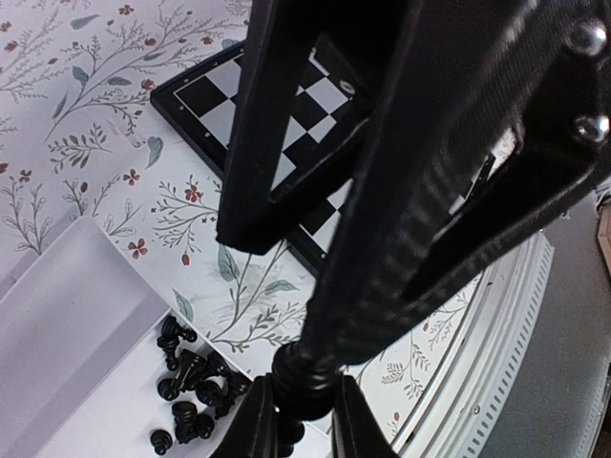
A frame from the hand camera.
depth of the surface at (76, 428) ... 6.2 in
distance the surface at (134, 155) to the surface at (72, 59) ... 5.0 in
depth to the surface at (207, 333) ... 8.4 in
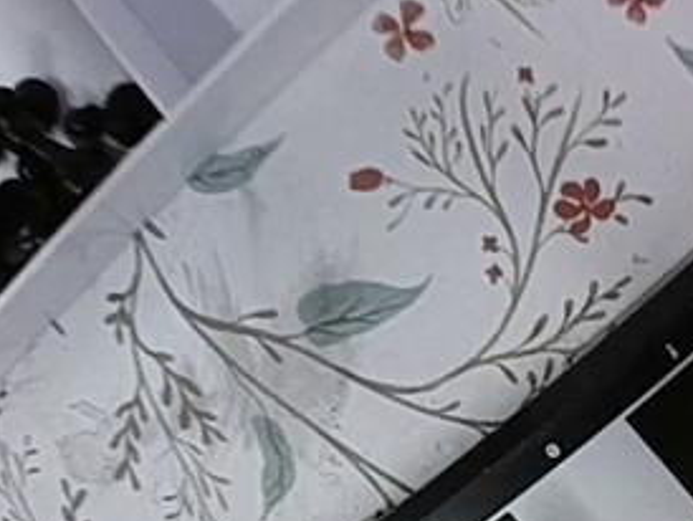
depth of the surface at (469, 400) ... 7.7 in
distance the surface at (469, 400) to the surface at (577, 451) ... 1.2 in
depth to the surface at (577, 451) ... 6.8 in
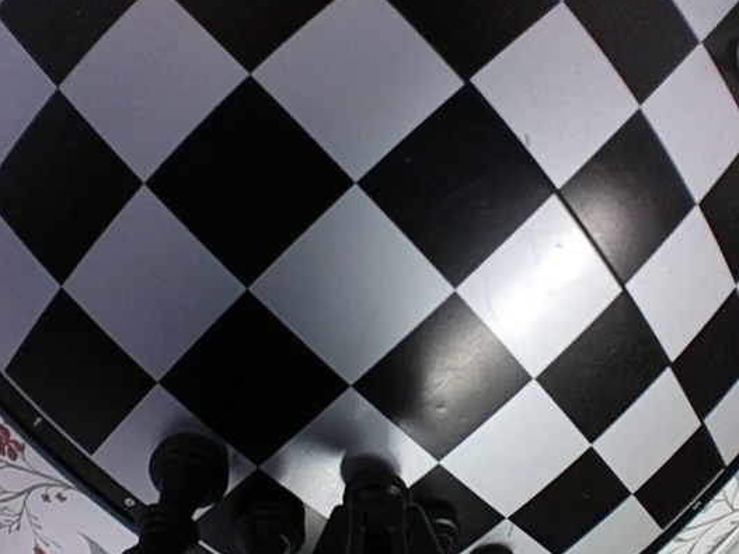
depth of the surface at (140, 169) ... 3.6 in
distance the surface at (365, 147) to the surface at (373, 518) ... 3.0 in
depth to the surface at (16, 117) ... 3.3 in
